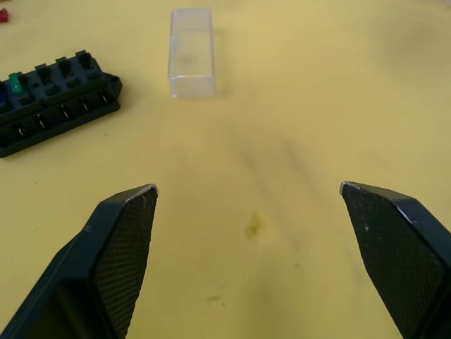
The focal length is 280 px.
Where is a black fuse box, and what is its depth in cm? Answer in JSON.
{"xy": [46, 102], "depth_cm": 18.6}
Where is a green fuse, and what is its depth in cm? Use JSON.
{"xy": [17, 90], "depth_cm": 18.5}
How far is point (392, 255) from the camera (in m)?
0.072
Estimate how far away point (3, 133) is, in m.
0.183
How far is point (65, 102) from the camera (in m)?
0.193
